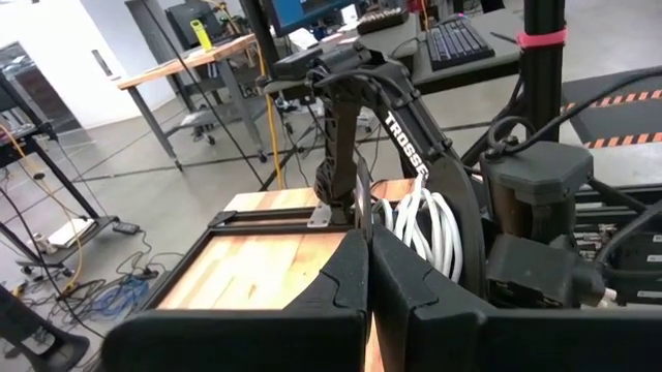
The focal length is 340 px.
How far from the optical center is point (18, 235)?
8.398ft

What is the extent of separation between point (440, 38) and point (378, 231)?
1101 mm

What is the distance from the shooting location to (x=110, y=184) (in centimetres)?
366.0

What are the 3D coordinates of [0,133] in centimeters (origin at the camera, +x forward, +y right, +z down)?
(203.6, -204.5, -34.0)

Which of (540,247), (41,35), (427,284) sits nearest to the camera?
(427,284)

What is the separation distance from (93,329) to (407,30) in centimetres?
214.2

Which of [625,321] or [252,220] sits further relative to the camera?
[252,220]

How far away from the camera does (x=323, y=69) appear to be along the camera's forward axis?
44.1 centimetres

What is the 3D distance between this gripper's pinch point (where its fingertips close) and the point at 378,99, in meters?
0.310

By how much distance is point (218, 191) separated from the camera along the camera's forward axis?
2787mm

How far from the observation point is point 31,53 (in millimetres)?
4587

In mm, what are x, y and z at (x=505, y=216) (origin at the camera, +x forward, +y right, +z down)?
(267, 138, 22)

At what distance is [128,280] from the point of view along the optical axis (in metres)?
2.105

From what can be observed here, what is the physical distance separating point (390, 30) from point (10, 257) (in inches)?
136.22

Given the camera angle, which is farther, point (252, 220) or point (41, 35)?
point (41, 35)

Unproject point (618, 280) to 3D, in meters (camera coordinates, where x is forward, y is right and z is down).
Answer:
(0.570, 0.490, 0.158)

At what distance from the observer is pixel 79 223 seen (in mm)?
2609

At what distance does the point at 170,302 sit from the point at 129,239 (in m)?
2.223

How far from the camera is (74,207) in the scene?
2960 mm

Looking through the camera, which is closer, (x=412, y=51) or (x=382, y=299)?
(x=382, y=299)

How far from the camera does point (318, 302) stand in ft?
0.198

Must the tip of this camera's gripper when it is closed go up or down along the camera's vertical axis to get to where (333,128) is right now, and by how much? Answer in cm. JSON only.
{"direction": "up", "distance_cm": 10.4}

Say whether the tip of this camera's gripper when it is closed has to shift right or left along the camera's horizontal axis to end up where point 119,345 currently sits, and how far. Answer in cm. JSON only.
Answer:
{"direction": "left", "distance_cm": 3.2}

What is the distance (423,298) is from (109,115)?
6294 mm

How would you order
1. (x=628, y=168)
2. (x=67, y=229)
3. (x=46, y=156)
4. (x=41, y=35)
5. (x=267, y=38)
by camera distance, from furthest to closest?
(x=41, y=35), (x=67, y=229), (x=46, y=156), (x=628, y=168), (x=267, y=38)

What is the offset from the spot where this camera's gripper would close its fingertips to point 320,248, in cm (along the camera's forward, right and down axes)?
(58.3, -3.8, 10.4)

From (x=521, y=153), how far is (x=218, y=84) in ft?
11.228
